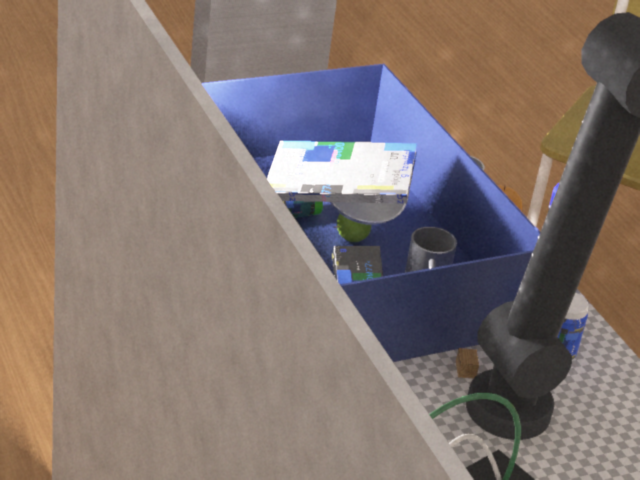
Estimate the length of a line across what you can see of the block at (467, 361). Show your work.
True size ≈ 4.3 cm
Endpoints: (467, 349), (467, 377)
Size in pixels = 377 - 349 = 28 px
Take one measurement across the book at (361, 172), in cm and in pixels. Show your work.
True size ≈ 23.6 cm
Endpoints: (270, 171), (412, 173)
Size in pixels = √((412 - 270)² + (173 - 171)²) = 142 px
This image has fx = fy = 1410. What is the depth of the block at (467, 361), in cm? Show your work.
Depth = focal length · true size / size in pixels = 1410 · 4.3 / 28 = 216.5 cm
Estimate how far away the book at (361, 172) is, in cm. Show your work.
Depth = focal length · true size / size in pixels = 1410 · 23.6 / 142 = 234.3 cm
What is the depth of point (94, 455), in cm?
259.5
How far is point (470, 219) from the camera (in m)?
2.39
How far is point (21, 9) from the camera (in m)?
4.79
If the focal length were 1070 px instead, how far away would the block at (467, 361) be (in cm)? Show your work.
Depth = focal length · true size / size in pixels = 1070 · 4.3 / 28 = 164.3 cm
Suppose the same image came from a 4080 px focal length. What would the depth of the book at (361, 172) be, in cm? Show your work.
Depth = focal length · true size / size in pixels = 4080 · 23.6 / 142 = 678.1 cm
